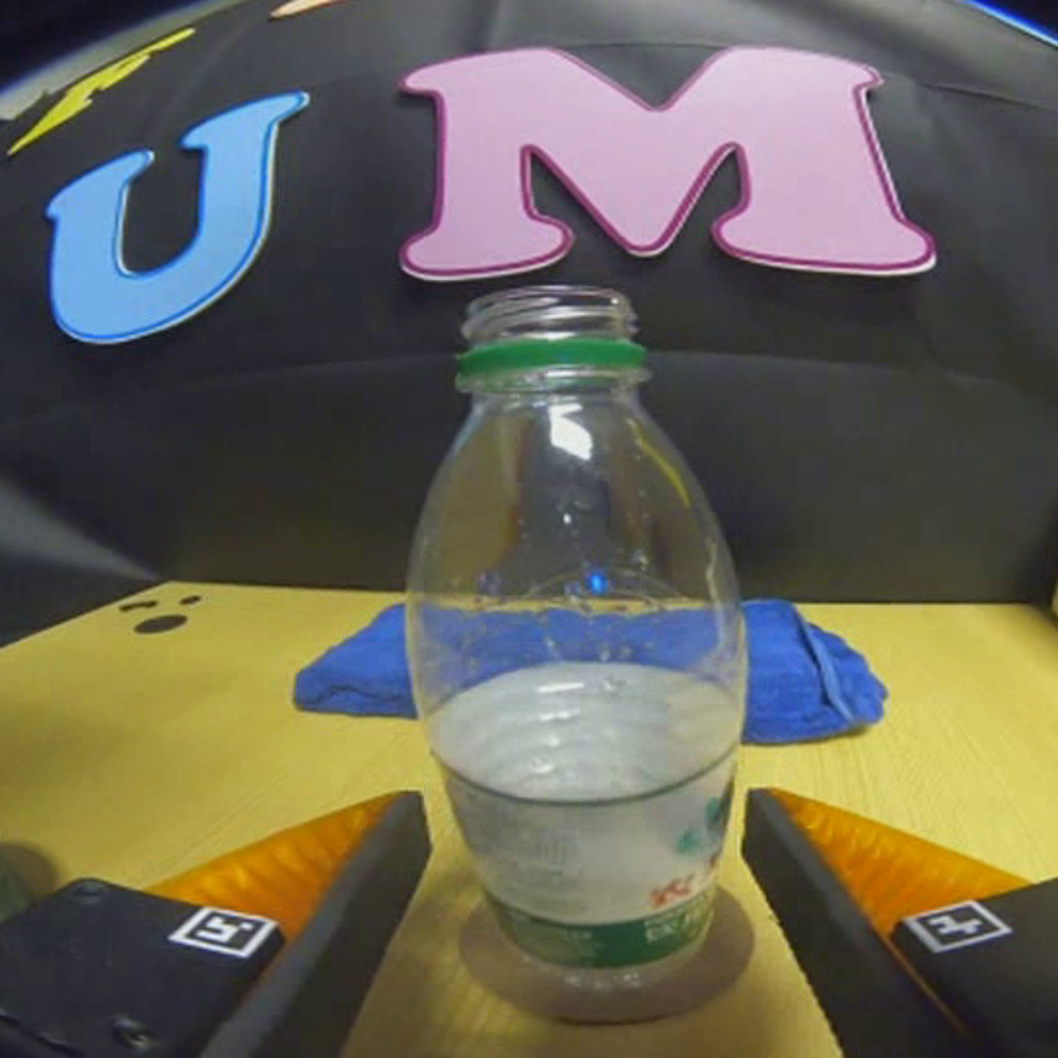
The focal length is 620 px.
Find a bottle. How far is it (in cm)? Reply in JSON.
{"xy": [574, 609], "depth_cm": 10.7}
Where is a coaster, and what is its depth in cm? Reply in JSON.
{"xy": [687, 985], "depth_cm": 14.8}
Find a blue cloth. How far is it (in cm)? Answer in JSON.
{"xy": [817, 693], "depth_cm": 31.7}
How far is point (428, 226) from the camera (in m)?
0.368
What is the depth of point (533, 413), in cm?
11.0
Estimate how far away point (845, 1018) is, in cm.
7.5
